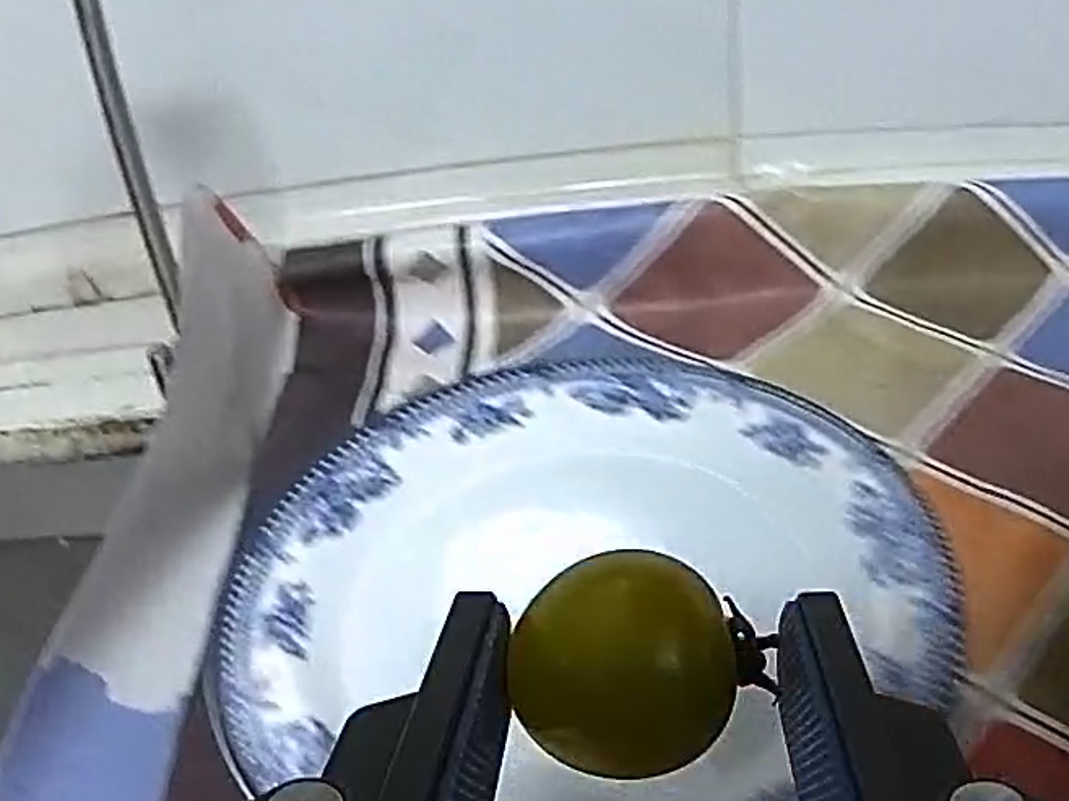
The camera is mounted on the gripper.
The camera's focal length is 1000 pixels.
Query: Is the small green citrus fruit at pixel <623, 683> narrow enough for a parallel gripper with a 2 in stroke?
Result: yes
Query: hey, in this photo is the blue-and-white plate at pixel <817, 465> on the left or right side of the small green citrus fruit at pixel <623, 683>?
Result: right
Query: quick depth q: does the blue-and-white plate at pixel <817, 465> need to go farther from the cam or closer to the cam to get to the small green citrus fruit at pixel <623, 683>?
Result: closer
